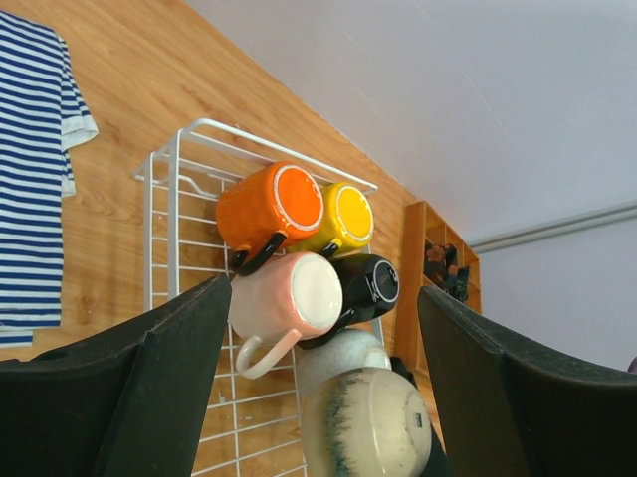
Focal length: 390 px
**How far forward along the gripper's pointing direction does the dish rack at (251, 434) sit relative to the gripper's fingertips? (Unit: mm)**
28 millimeters

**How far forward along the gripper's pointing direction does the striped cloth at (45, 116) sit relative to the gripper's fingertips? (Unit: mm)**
218 millimeters

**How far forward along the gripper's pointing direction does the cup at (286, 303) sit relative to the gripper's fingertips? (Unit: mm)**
98 millimeters

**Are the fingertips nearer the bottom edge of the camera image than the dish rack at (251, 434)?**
No

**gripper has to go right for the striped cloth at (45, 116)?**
No

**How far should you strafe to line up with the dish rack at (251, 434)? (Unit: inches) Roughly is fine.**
Left: 3 inches

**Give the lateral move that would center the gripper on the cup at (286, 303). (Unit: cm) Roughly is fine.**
Left: 4 centimeters

